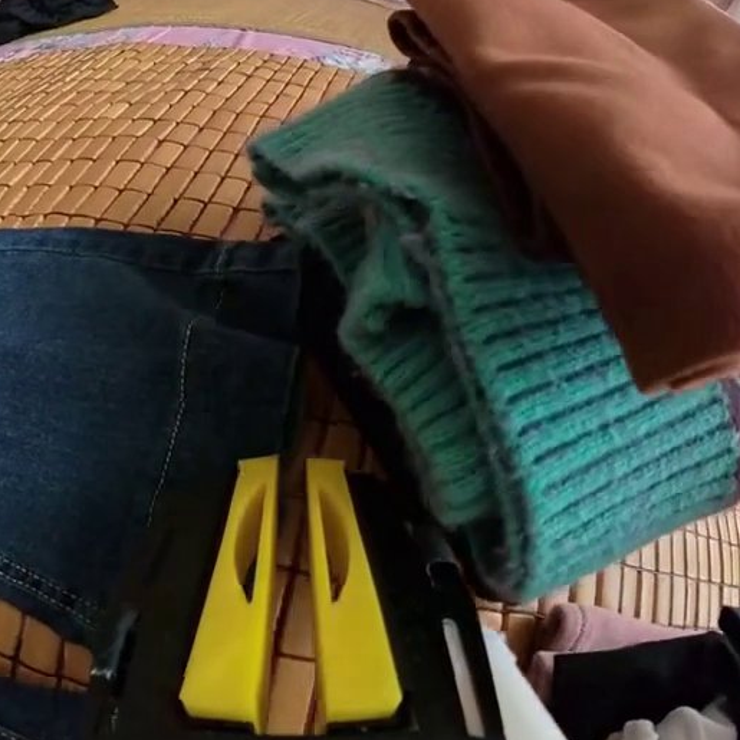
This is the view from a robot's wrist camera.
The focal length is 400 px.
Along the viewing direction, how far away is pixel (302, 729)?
13.2 cm.
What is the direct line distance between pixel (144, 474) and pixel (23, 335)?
12.5 cm.
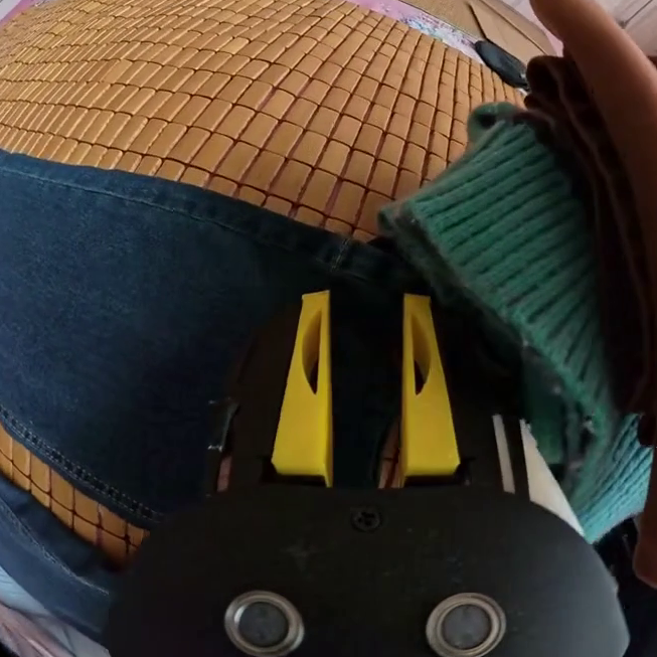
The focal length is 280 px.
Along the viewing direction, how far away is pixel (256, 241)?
18.2 cm.
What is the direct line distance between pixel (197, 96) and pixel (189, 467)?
30.7 cm.
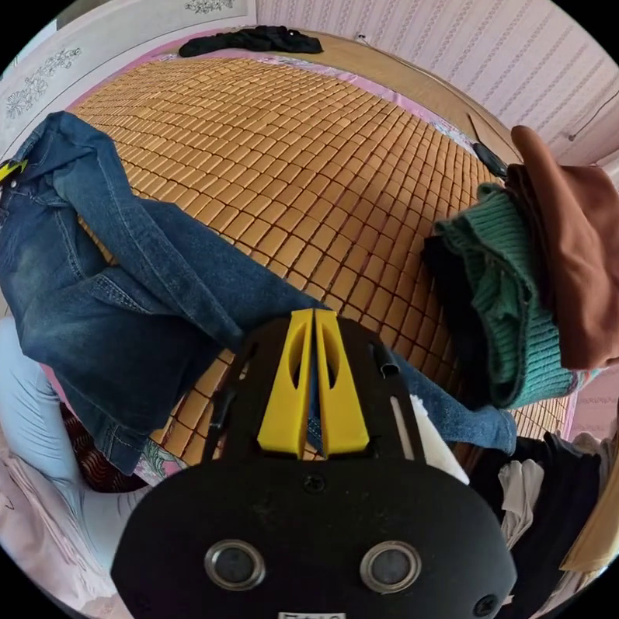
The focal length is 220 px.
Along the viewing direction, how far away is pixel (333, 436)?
5.9 cm.
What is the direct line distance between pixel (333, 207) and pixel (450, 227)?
15.2 cm.
